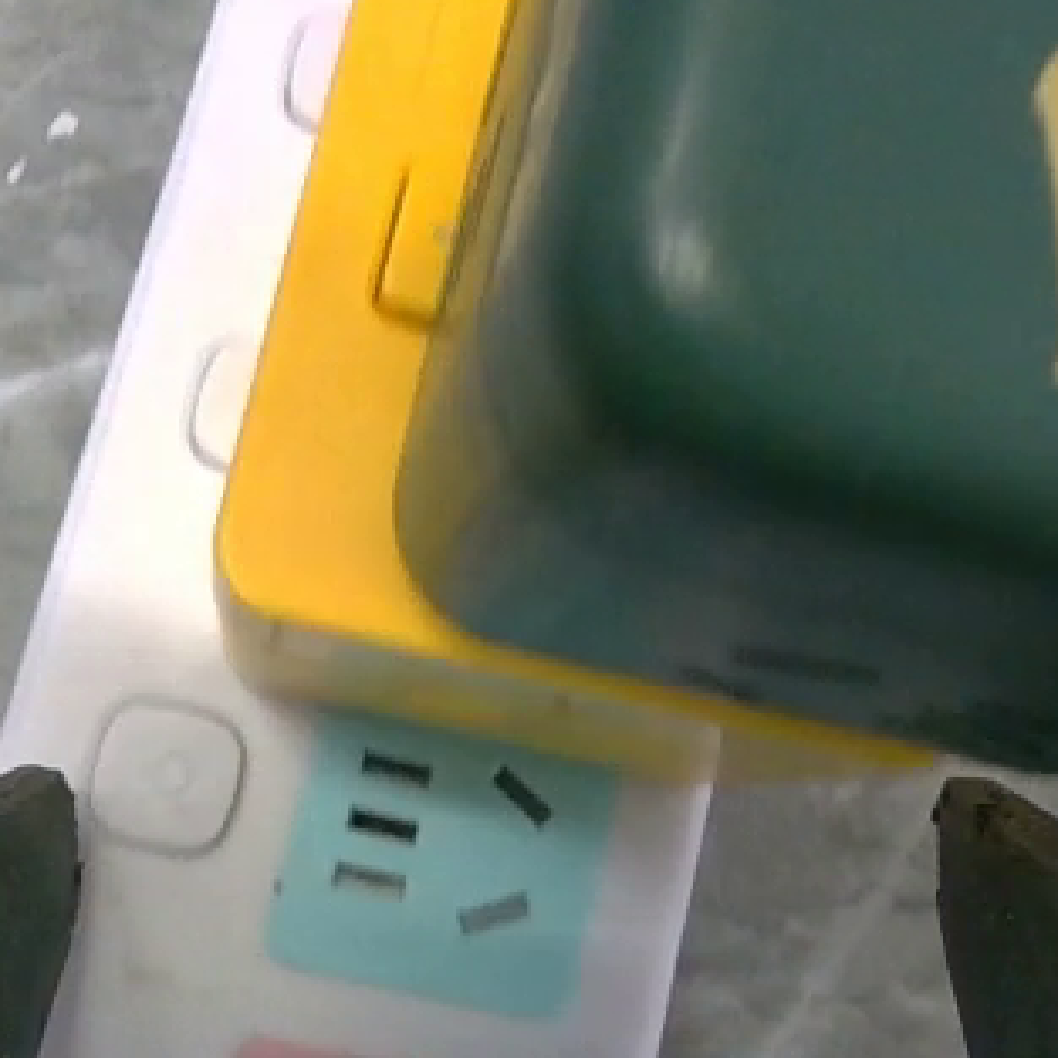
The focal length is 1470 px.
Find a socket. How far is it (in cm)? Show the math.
Pixel: (451, 826)
Edges: (293, 832), (593, 901)
Apparent size = sqrt((593 - 293)^2 + (901 - 832)^2) = 308 px
Real size ≈ 3.4 cm
Depth = focal length * real size / apparent size = 1470 * 3.4 / 308 = 16.2 cm
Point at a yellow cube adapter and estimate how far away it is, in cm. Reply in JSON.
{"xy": [343, 640], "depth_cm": 10.8}
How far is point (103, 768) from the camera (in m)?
0.15
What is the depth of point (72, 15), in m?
0.22
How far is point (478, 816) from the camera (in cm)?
16.1
